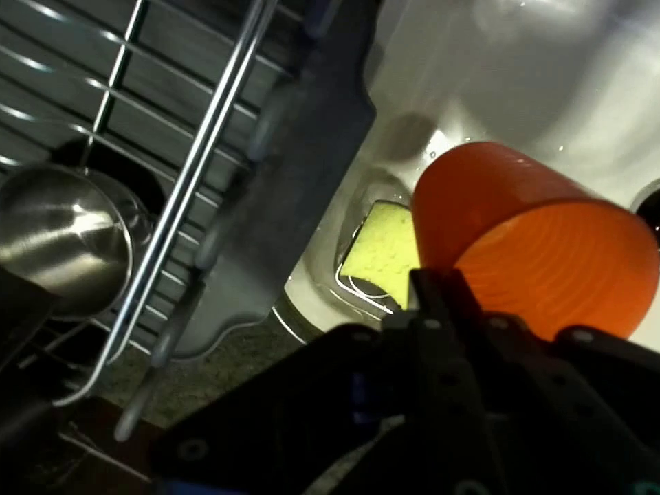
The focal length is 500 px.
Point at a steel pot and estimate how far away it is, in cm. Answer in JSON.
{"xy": [60, 240], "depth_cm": 29.1}
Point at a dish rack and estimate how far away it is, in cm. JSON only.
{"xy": [194, 158], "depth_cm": 24.0}
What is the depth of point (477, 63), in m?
0.518
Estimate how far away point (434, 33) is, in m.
0.513
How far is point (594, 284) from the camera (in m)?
0.184
